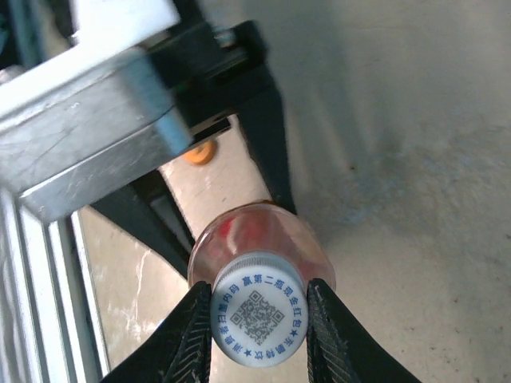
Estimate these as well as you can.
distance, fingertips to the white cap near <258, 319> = 0.009 meters
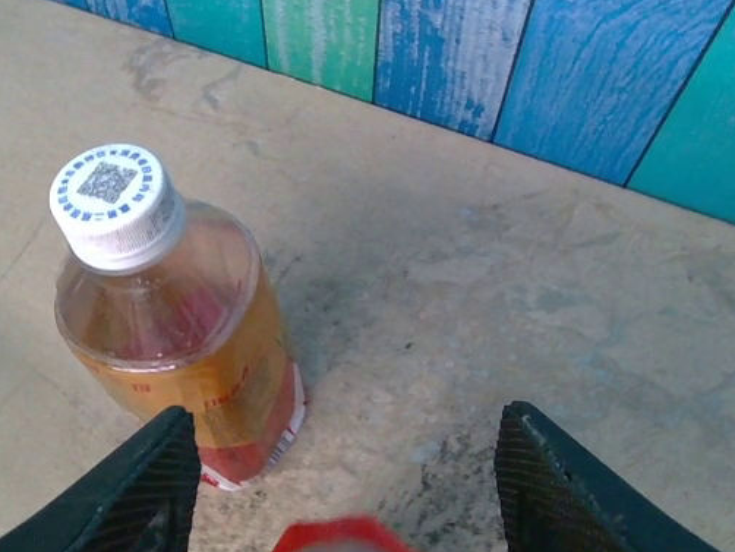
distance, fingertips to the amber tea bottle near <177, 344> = 0.085 meters
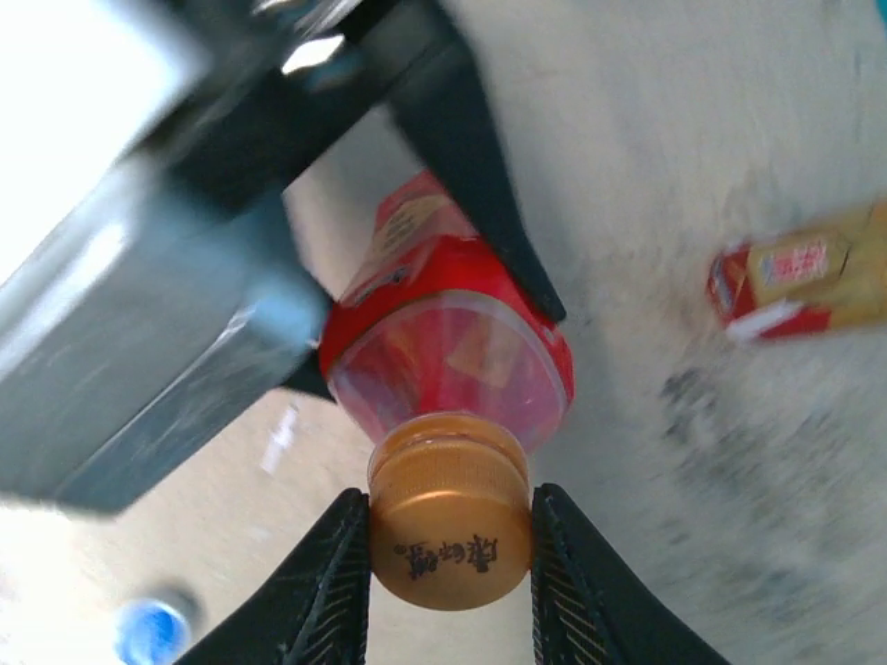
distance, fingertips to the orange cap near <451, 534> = 0.011 meters
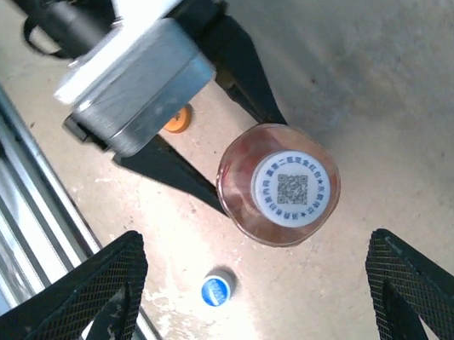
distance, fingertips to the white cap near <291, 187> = 0.037 meters
